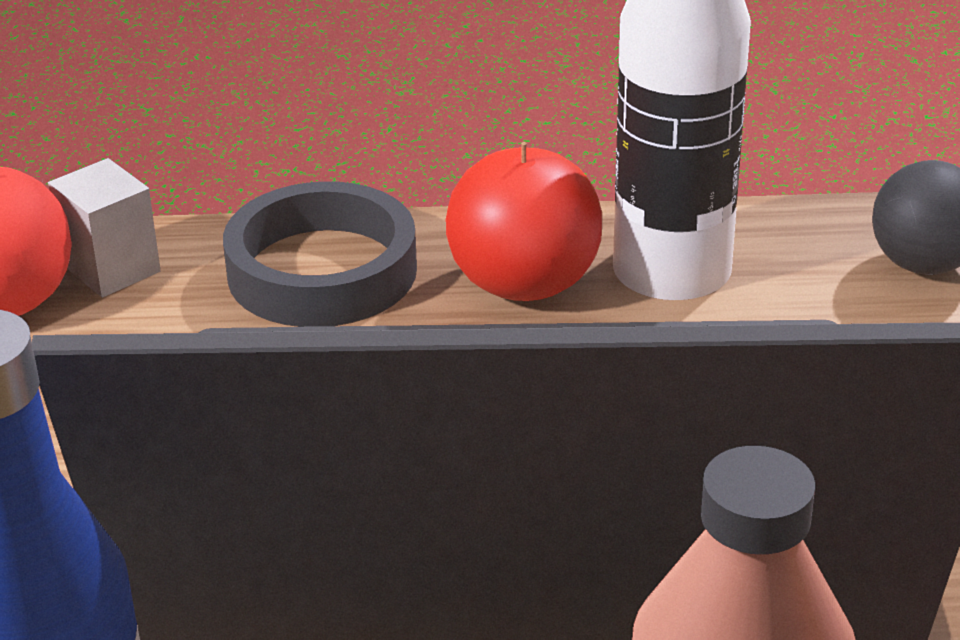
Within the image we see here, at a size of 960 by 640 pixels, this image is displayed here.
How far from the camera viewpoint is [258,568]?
0.675 meters

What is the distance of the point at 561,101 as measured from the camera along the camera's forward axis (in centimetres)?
254.7

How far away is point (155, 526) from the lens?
0.653m

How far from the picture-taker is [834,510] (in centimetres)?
64.7

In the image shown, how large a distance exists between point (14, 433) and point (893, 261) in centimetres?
53.2

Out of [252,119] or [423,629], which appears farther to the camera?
[252,119]

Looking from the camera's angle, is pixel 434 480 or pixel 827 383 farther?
pixel 434 480

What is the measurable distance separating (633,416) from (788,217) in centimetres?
40.4

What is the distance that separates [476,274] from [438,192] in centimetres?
147.1

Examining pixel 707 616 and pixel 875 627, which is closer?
pixel 707 616

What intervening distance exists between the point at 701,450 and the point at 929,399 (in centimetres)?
7.6

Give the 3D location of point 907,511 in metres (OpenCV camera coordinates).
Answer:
(0.148, 0.066, 0.648)

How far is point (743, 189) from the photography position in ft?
7.735

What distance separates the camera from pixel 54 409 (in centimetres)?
59.9

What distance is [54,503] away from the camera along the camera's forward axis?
1.779 ft

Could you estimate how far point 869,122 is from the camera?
8.162ft

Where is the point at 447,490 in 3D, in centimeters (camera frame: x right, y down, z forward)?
(-1.1, 5.8, 63.7)
